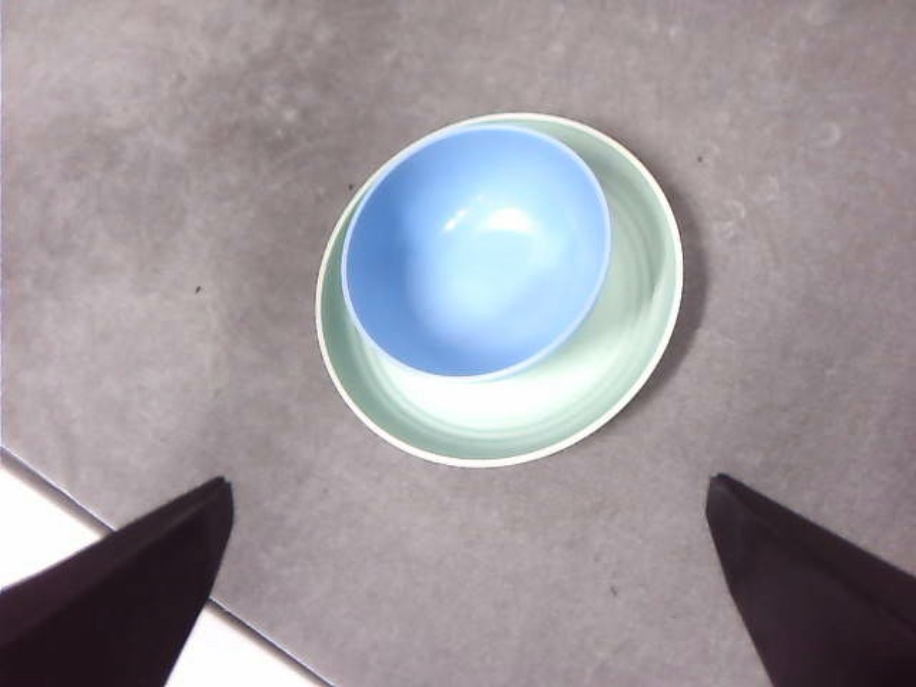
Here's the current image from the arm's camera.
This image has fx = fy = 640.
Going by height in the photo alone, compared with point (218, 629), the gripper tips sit higher.
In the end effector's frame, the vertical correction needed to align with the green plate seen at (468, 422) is 3.7 in down.
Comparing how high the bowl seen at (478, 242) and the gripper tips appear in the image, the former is higher.
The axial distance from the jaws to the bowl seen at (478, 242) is 10.7 in.
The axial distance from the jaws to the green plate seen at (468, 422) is 8.0 in.
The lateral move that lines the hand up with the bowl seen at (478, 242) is 0.2 in to the right.
